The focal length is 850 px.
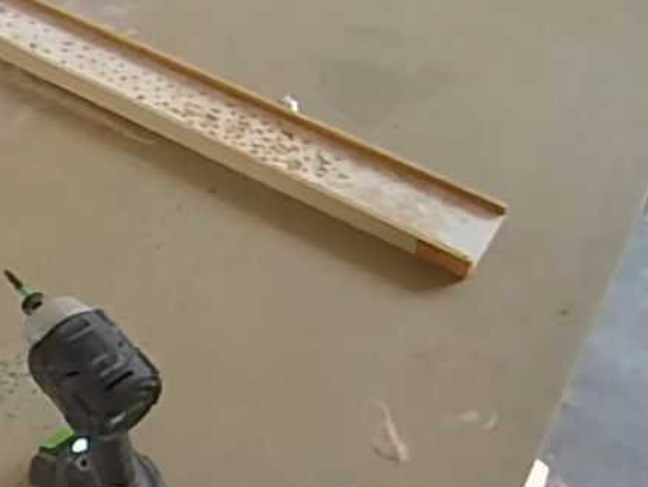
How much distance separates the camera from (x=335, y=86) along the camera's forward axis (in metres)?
1.178

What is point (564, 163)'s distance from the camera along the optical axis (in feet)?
3.711

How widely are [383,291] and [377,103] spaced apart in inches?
13.43

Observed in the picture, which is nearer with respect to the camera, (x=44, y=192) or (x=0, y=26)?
(x=44, y=192)

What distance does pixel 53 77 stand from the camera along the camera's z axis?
3.608 feet

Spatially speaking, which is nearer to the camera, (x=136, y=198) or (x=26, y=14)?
(x=136, y=198)

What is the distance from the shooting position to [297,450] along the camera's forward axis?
0.808m

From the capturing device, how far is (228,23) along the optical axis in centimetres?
124.5

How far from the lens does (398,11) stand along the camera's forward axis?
4.202 ft

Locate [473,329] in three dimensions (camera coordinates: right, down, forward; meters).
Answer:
(0.157, 0.090, 0.904)

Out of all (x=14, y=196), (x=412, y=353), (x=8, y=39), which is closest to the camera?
(x=412, y=353)

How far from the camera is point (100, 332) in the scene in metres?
0.583

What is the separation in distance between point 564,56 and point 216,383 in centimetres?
72.4

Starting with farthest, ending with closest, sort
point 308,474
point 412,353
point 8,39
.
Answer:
point 8,39
point 412,353
point 308,474

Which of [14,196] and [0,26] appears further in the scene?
[0,26]

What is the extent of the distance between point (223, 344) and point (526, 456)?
313mm

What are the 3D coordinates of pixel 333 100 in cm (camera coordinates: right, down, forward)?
(1.3, -19.6, 116.2)

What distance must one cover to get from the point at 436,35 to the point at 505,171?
26.4 centimetres

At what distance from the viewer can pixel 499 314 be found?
92.6 cm

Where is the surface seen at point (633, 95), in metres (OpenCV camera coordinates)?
(0.425, -0.203, 1.171)

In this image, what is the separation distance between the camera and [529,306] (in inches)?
37.32

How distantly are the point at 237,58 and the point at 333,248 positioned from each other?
1.267 ft

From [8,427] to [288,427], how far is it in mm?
256
